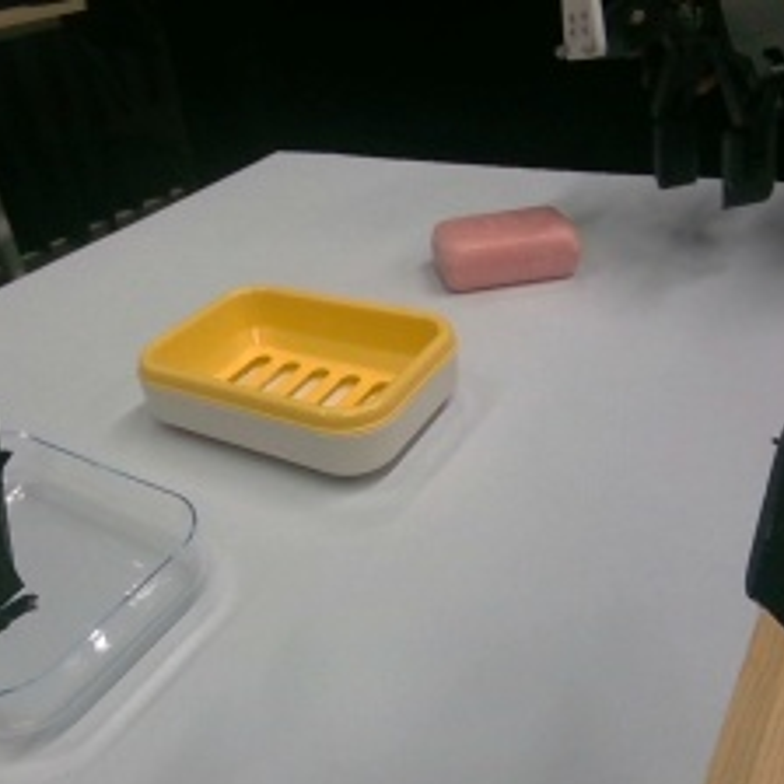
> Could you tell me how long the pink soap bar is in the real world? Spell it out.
eight centimetres
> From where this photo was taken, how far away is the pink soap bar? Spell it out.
forty-three centimetres
